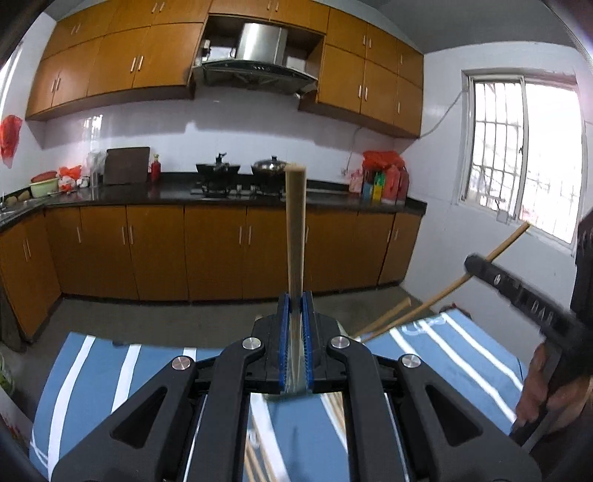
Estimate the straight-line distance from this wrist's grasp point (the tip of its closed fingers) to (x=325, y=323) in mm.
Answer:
41

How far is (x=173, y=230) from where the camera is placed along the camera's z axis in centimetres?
122.0

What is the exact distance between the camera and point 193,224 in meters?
1.255

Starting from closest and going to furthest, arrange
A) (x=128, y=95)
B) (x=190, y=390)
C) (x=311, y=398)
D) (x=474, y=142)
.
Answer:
(x=190, y=390) < (x=311, y=398) < (x=128, y=95) < (x=474, y=142)

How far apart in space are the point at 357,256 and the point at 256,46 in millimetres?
1777

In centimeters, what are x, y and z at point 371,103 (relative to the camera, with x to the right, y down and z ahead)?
(61.0, -111.1, 154.4)

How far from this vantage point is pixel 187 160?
158.9cm

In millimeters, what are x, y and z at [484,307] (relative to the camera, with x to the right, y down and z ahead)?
(1424, 507, 1239)

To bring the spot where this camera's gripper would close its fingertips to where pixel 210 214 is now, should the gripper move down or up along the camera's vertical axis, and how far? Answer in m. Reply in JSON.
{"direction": "up", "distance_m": 0.189}

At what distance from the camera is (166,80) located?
1.023 meters

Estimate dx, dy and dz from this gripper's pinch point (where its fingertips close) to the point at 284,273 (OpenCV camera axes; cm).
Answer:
(-7.7, 19.2, 145.7)

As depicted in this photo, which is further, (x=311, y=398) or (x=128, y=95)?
(x=128, y=95)

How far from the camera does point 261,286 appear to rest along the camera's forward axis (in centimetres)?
156.7

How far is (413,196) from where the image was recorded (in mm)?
1975

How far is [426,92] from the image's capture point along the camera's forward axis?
1606 millimetres

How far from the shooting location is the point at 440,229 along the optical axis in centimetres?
168.1

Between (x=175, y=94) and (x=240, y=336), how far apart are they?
1726 mm

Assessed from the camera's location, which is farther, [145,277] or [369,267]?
[369,267]

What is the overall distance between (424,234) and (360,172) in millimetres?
837

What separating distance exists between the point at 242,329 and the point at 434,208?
1.808 meters

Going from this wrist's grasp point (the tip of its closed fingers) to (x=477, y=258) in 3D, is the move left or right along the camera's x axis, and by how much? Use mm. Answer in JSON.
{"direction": "right", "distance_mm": 163}

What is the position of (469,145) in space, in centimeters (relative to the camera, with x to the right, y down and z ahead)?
(146.4, -80.6, 138.8)

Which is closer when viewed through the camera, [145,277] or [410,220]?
[145,277]

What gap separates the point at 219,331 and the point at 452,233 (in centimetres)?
188.5

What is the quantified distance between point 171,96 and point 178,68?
0.308m

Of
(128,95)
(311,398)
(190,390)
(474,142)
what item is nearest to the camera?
(190,390)

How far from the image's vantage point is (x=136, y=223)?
3.664ft
